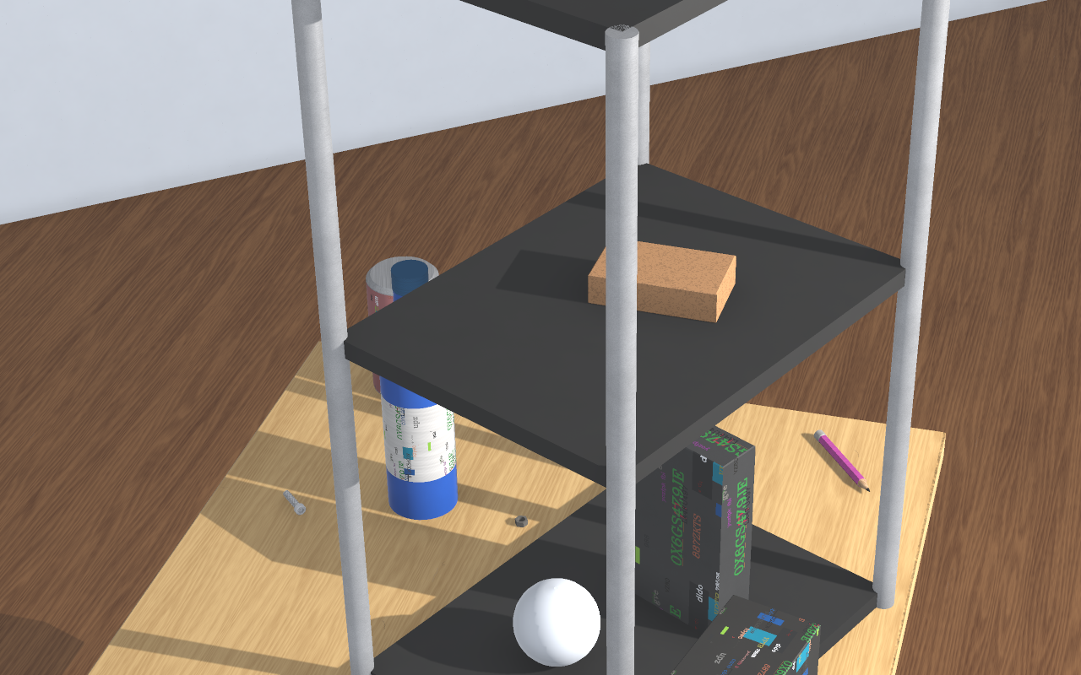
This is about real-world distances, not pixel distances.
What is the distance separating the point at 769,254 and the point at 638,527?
25.2cm

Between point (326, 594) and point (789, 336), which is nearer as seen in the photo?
point (789, 336)

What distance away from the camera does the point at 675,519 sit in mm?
1613

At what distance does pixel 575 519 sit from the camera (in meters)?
1.77

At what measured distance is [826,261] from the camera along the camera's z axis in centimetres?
153.2

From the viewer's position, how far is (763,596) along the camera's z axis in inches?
66.31

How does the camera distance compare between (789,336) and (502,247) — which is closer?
(789,336)

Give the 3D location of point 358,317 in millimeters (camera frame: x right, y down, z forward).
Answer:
(-316, -34, 3670)

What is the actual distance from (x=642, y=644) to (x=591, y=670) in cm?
4.9

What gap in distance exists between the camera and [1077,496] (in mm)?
3203

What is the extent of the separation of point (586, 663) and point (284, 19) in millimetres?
2578

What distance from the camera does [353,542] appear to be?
154.7 cm

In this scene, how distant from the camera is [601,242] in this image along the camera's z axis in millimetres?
1562

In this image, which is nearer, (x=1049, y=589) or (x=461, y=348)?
(x=461, y=348)

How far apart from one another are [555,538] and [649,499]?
0.15 m

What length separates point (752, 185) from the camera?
4.04 meters

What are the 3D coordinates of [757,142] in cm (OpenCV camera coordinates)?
(43.1, -38.8, 419.3)
